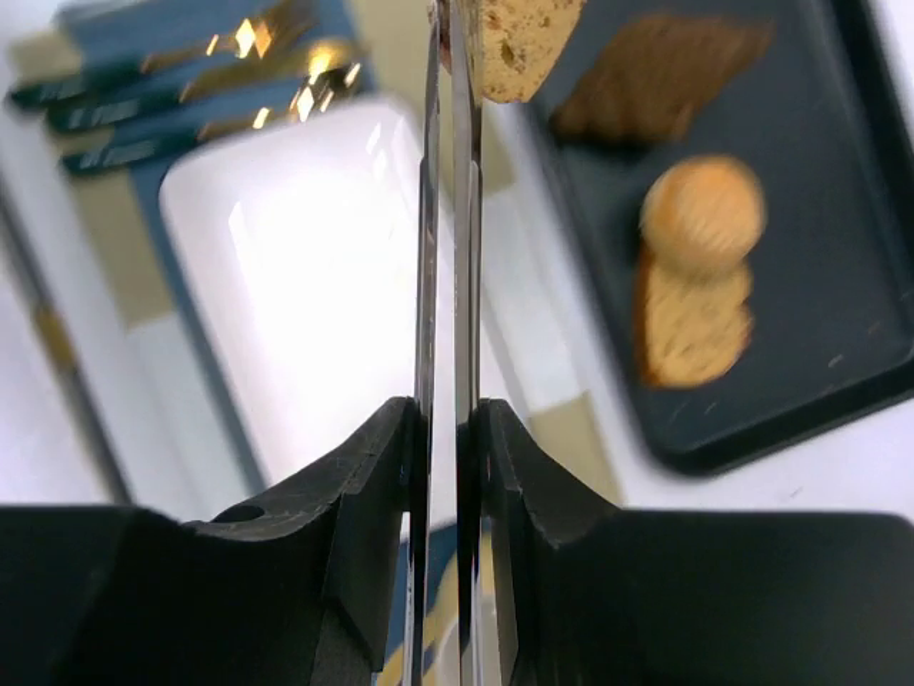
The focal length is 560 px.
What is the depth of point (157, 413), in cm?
34.2
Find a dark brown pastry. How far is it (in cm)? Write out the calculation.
Position in the image: (664, 65)
Opposite edges: (617, 33), (698, 112)
Size in the image = sqrt((698 - 617)^2 + (112 - 33)^2) = 113 px
Real size ≈ 6.7 cm
Depth = focal length * real size / size in the image = 560 * 6.7 / 113 = 33.2 cm
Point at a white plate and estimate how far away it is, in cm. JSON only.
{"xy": [293, 220], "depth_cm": 33.5}
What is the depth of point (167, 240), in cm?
34.0
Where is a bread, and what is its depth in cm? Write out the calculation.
Position in the image: (703, 213)
Opposite edges: (663, 174), (744, 255)
Size in the image = sqrt((744 - 663)^2 + (255 - 174)^2) = 115 px
Real size ≈ 6.5 cm
Depth = focal length * real size / size in the image = 560 * 6.5 / 115 = 31.7 cm
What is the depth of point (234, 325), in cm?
32.8
